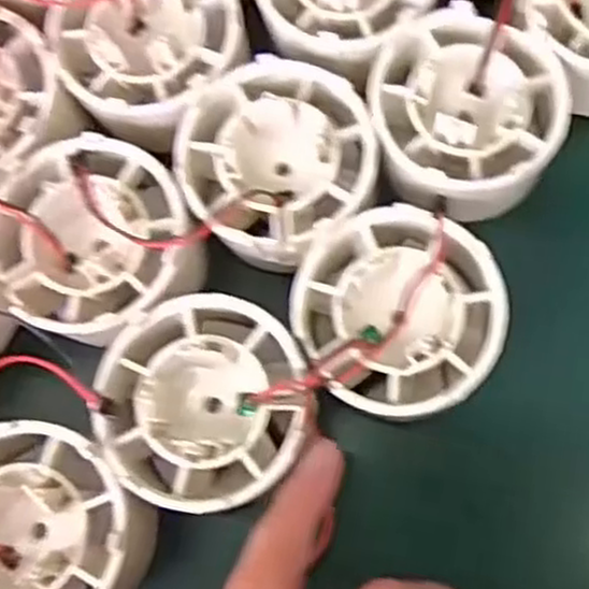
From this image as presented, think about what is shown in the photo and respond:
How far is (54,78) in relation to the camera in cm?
23.1

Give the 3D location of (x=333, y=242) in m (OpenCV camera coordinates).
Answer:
(0.010, -0.014, 0.213)

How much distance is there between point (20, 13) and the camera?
0.24m

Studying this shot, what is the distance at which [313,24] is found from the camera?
0.761 feet

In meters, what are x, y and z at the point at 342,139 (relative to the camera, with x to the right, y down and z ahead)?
(0.013, -0.041, 0.221)

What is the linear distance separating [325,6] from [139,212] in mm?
76

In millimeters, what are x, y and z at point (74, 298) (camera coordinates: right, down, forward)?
(-55, 1, 219)

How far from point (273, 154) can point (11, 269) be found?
0.246 feet

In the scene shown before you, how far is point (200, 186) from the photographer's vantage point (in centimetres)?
23.3

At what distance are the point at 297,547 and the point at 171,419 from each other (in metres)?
0.05

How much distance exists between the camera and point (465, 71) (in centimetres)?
22.8

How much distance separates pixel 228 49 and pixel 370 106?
43 mm

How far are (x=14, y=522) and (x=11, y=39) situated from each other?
0.13 metres

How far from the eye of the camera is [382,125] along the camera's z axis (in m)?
0.22

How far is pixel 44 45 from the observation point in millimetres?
233

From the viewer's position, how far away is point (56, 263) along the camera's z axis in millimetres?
230

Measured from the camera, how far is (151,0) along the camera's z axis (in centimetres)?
24.2
